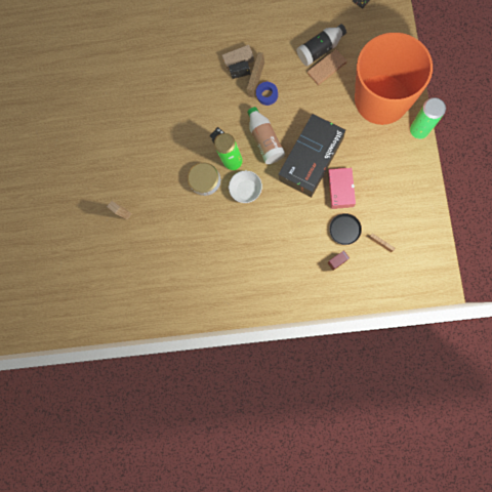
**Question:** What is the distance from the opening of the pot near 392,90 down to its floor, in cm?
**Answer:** 16

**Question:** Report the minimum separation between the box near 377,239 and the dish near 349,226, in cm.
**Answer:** 2

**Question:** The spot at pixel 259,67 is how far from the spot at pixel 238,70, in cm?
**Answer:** 6

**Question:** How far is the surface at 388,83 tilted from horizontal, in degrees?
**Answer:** 0

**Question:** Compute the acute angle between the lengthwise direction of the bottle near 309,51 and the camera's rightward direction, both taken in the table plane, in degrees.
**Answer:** 34

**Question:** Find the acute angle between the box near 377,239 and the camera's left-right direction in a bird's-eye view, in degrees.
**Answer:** 35

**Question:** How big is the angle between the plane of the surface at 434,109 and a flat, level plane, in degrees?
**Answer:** 1

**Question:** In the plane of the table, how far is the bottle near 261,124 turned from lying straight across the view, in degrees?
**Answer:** 66

